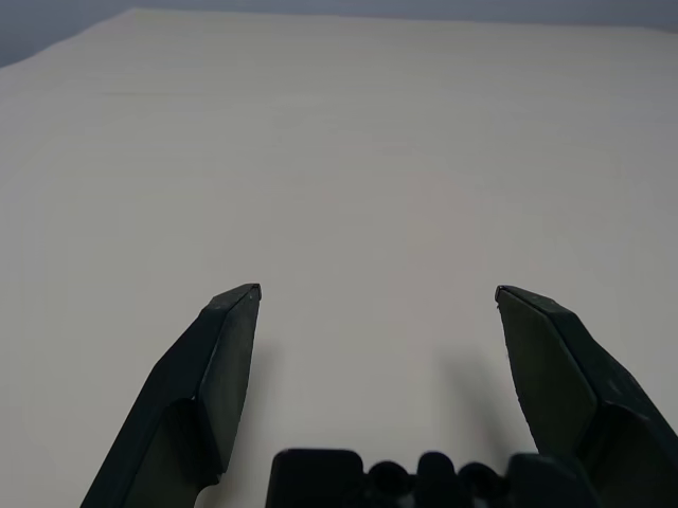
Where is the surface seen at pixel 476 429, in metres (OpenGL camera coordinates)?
(0.046, -0.058, -0.142)

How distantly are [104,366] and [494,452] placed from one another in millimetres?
143

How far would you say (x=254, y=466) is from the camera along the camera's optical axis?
13.2cm

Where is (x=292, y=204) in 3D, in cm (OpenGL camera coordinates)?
(-2.9, 3.3, -24.8)

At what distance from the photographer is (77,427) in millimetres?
138

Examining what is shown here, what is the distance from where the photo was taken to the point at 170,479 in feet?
0.235

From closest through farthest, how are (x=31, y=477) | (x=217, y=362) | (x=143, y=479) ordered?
1. (x=143, y=479)
2. (x=217, y=362)
3. (x=31, y=477)

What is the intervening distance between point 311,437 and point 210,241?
4.70 inches

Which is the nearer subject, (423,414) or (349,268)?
(423,414)

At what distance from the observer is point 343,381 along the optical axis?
0.157 m

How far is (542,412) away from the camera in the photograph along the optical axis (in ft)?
0.306

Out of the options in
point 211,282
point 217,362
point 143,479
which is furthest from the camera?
point 211,282

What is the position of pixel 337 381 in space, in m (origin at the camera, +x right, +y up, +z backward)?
(-0.001, -0.046, -0.156)

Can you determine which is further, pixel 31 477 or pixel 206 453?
pixel 31 477

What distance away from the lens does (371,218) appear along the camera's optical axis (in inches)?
9.48

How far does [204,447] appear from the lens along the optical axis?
0.264 ft

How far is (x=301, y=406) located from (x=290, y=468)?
9.0cm

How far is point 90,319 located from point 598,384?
18.1 centimetres

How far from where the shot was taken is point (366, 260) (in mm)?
210

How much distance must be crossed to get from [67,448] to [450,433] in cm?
12.6

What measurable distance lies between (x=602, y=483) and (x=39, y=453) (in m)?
0.155

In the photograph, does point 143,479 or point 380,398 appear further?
point 380,398

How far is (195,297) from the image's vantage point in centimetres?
18.6
